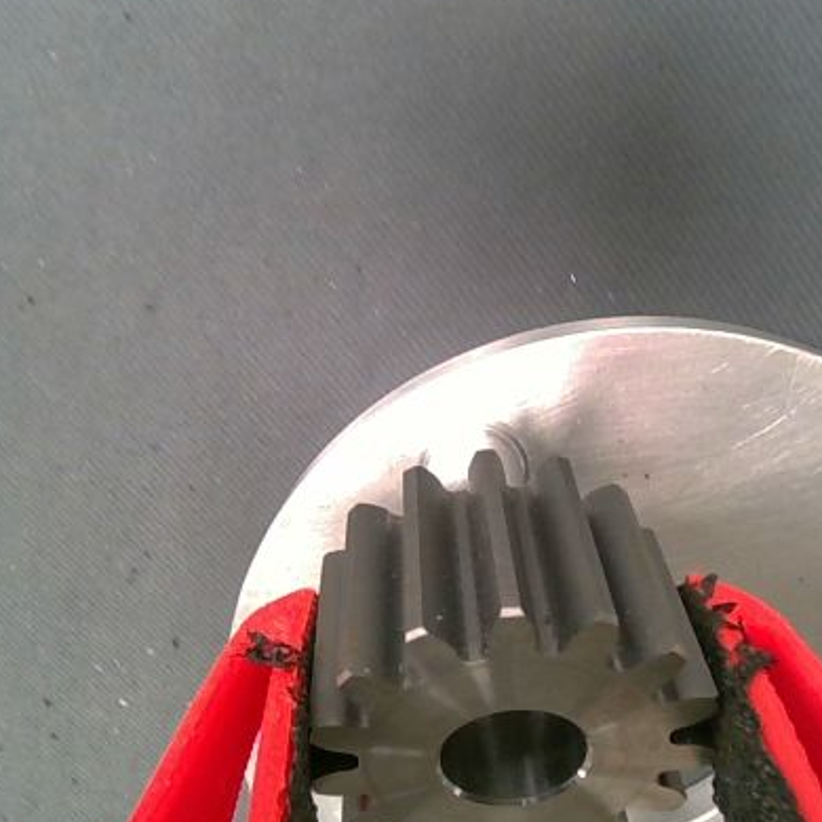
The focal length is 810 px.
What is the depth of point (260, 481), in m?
0.137
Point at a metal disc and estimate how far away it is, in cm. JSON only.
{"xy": [778, 471], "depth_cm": 12.5}
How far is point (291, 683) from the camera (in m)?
0.077
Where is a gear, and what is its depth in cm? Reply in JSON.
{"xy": [513, 681], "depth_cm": 7.6}
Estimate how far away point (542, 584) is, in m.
0.079
